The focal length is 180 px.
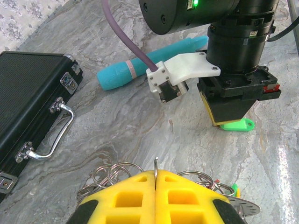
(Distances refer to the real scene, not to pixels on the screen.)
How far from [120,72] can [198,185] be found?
0.973ft

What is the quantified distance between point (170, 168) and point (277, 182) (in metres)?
0.135

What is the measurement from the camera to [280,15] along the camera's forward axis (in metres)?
0.399

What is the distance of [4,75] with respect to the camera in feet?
1.200

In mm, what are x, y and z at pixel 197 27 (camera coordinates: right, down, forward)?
(109, -201, 432)

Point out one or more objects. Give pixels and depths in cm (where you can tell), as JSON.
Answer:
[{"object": "green key", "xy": [237, 125], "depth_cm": 26.4}, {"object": "keyring", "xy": [114, 171]}, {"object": "teal cylinder", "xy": [162, 52], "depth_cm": 35.6}, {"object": "black case", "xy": [28, 88], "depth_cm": 32.5}]

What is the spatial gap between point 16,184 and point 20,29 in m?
0.507

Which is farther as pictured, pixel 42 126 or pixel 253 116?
pixel 42 126

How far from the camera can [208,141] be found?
271 millimetres

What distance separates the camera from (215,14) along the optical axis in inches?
5.39

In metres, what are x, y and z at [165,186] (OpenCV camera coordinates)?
(0.005, 0.029, 0.073)

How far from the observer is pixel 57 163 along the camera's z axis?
11.86 inches

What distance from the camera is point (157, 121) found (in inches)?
12.13

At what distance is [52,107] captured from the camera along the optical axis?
1.087ft

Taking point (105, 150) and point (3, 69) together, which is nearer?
point (105, 150)

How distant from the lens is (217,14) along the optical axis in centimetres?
13.7

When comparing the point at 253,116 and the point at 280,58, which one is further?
the point at 280,58

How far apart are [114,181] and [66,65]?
9.38 inches
